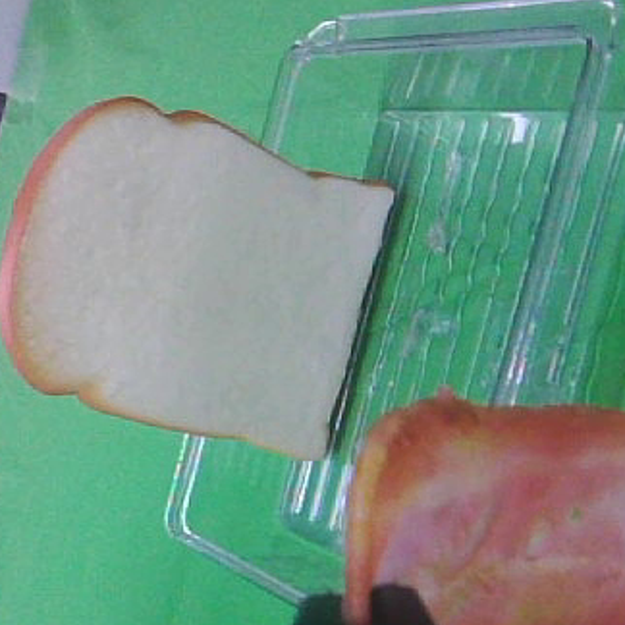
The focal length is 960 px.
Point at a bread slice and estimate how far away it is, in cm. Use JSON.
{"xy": [184, 272], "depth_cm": 31.6}
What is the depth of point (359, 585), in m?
0.123
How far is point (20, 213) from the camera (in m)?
0.285
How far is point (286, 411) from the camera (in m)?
0.352
